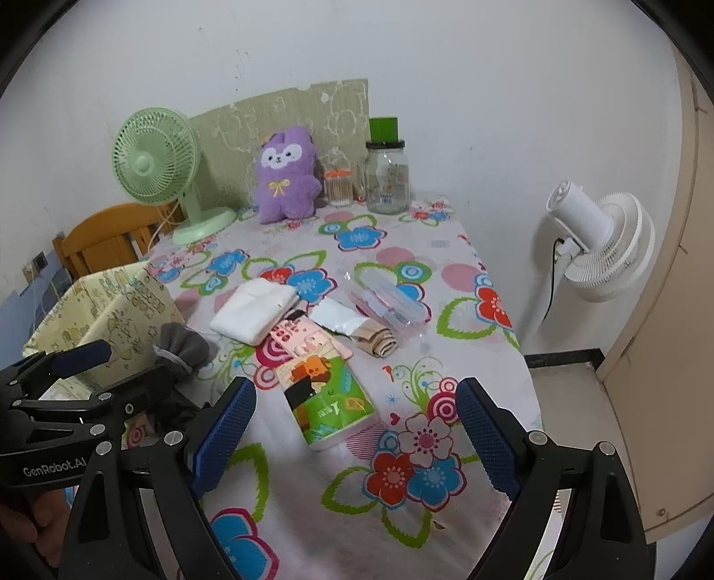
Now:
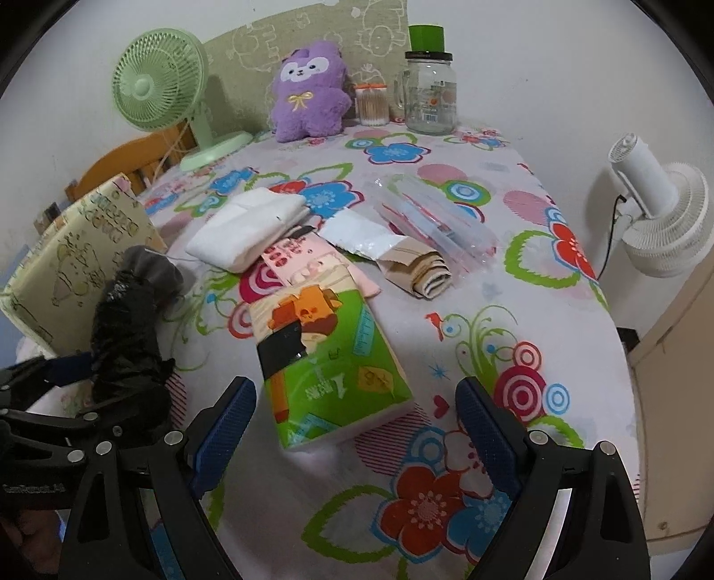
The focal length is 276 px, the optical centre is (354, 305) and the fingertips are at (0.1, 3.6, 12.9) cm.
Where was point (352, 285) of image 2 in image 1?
[337, 353]
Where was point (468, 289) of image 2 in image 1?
[410, 348]
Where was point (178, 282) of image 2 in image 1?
[208, 351]
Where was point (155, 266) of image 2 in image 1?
[191, 340]
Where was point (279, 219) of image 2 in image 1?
[280, 306]
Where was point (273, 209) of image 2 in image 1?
[274, 297]
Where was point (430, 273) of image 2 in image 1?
[383, 341]
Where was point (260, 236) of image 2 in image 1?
[268, 319]
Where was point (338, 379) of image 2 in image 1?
[335, 405]
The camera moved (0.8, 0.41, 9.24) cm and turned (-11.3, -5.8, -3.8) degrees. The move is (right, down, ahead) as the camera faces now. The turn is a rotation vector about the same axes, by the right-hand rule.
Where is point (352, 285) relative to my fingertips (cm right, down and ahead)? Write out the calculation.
Match in image 1: (337, 353)
Lens distortion: too large to triangulate
Depth ≈ 12.5 cm
Right of the camera = (x - centre x) · depth / focal length = (352 - 354) · 12.5 / 276 = -0.1 cm
Down from the camera = (y - centre y) · depth / focal length = (285 - 305) · 12.5 / 276 = -0.9 cm
From the fingertips = (right, down, depth) - fingertips = (-0.1, -0.9, 12.5) - (0.1, 3.6, 12.9) = (-0.2, -4.5, -0.4) cm
Between the fingers? no
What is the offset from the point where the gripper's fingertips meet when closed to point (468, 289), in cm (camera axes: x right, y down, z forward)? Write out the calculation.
Match in image 1: (410, 348)
Lens distortion: too large to triangulate
Depth ≈ 15.3 cm
Right of the camera ≈ 6.7 cm
Down from the camera ≈ -0.9 cm
From the fingertips = (right, down, depth) - fingertips = (6.7, -0.9, 15.3) - (0.1, 3.6, 12.9) = (6.6, -4.5, 2.4) cm
Between the fingers? no
